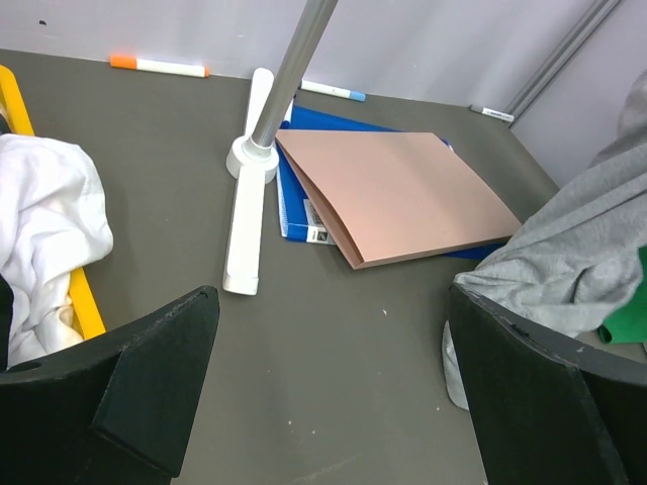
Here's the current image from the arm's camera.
The left-right offset of the fabric located at (55, 231) with respect to the end effector is 7.2 inches to the left.
In the photo, the yellow bin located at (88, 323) is found to the left of the gripper.
The gripper's remaining advance to be level with the fabric located at (55, 231) is 3.5 inches.
